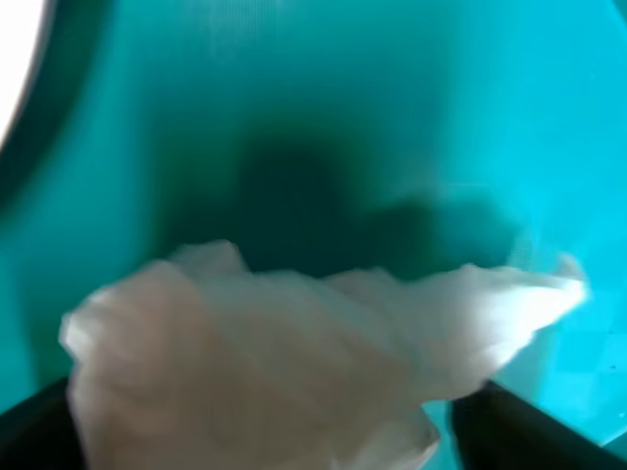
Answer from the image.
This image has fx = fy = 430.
[request] Camera distance of pixel (489, 62)? Report lengths in centimeters. A rough figure will do.
[reply] It's roughly 9 cm from the lens.
[request] From this vantage point, how far off is pixel (204, 338)? Report lengths in centimeters. A rough figure will do.
[reply] Looks like 9 cm.
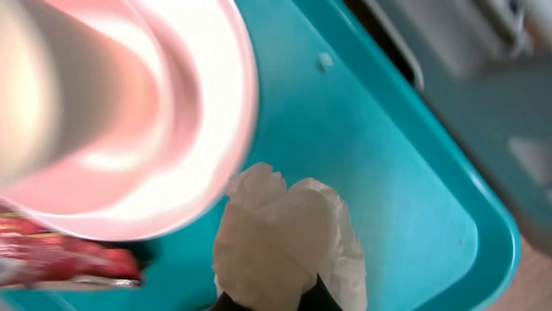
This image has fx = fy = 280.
[request] Camera distance of pixel (173, 295)? Report lengths in centimeters. A rough figure will do.
[reply] It's roughly 21 cm from the lens.
[request] From this vantage point, how far off is pixel (462, 247)? Report lengths in centimeters. A rough figure will do.
[reply] Looks like 19 cm.
